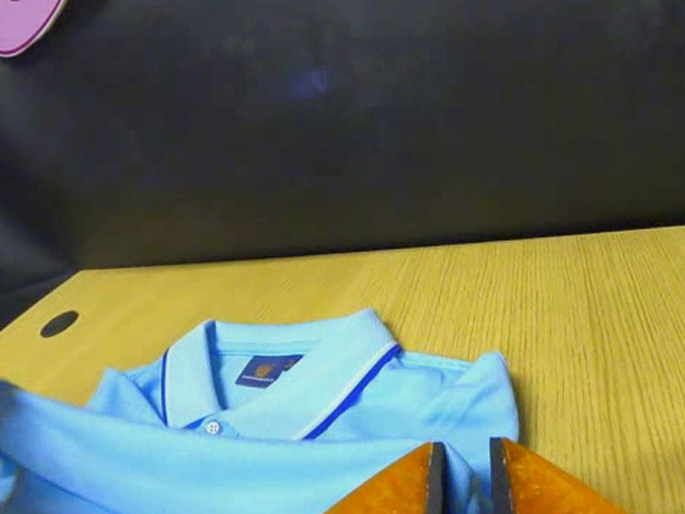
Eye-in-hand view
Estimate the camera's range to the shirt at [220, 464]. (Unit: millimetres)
I'd say 185mm.
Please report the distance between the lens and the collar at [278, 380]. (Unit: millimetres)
Estimated at 270mm.
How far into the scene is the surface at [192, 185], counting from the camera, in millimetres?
It's 415mm away.
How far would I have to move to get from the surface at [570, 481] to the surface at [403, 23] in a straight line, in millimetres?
They're about 323mm apart.
